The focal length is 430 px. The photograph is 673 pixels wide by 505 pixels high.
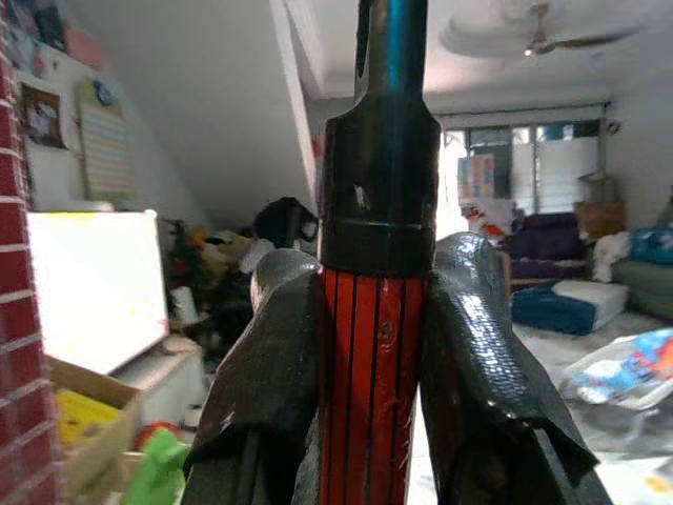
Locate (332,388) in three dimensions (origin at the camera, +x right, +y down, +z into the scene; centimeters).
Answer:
(-0.1, 2.6, 8.2)

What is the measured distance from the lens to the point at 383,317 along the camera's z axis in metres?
0.076

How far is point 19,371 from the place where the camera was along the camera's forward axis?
0.440 m

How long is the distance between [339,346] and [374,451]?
0.074 feet

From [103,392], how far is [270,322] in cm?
119.6

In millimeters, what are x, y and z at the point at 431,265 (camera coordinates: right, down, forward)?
(17, 3, 80)

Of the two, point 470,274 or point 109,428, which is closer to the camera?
point 470,274

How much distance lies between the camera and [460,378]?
6.4 centimetres

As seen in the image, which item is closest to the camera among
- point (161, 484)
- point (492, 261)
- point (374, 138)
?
point (374, 138)

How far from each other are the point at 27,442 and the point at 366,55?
0.545 m

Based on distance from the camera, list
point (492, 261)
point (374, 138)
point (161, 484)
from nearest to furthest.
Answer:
point (374, 138) → point (492, 261) → point (161, 484)

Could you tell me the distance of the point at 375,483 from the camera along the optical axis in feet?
0.278

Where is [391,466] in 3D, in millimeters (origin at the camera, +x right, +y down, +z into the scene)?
(10, 42, 84)

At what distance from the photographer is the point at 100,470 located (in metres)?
0.952

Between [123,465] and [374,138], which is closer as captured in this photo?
[374,138]

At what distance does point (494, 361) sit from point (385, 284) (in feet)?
0.072

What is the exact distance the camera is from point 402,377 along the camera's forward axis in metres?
0.079

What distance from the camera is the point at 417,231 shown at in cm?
7.6

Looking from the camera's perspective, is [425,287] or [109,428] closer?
[425,287]

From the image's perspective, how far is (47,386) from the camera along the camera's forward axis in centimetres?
47.9

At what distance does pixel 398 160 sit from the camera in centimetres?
7.3

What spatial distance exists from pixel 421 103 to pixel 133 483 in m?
1.157

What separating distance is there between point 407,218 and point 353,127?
1.8 centimetres
